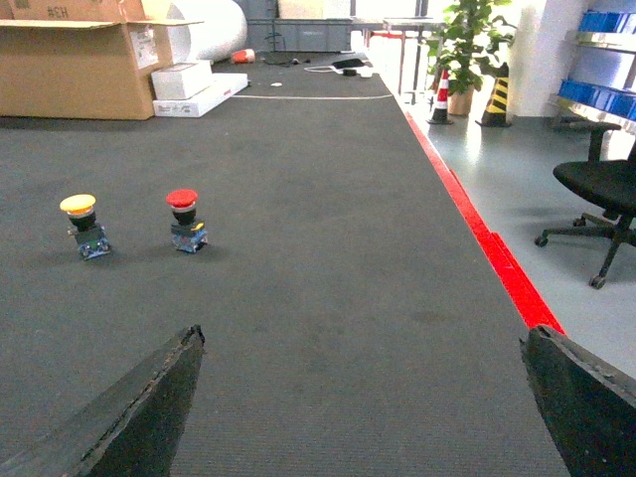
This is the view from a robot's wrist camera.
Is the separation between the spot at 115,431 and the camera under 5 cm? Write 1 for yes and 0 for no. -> 0
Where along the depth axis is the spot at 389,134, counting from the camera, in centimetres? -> 103.8 cm or so.
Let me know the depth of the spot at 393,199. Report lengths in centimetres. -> Close to 70.8 cm.
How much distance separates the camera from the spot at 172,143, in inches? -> That's 38.2 in.
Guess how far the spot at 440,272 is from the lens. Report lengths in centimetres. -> Approximately 50.8 cm.
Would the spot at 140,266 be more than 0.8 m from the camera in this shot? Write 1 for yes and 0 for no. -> 0
